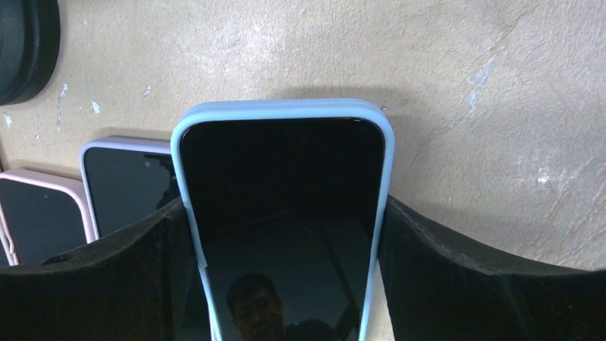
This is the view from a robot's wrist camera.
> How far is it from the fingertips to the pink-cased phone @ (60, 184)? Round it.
5 in.
